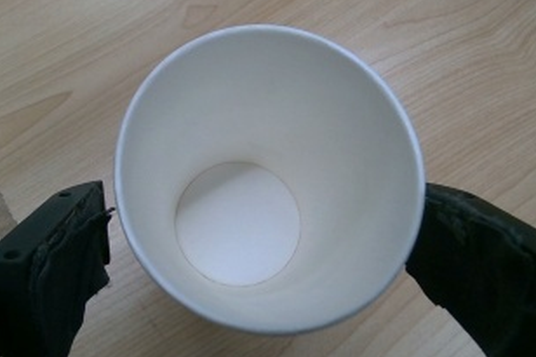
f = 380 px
Can you estimate how wide the cup actually is?
About 0.061 m.

What is the depth value of the cup?
The cup sits about 0.161 m away.

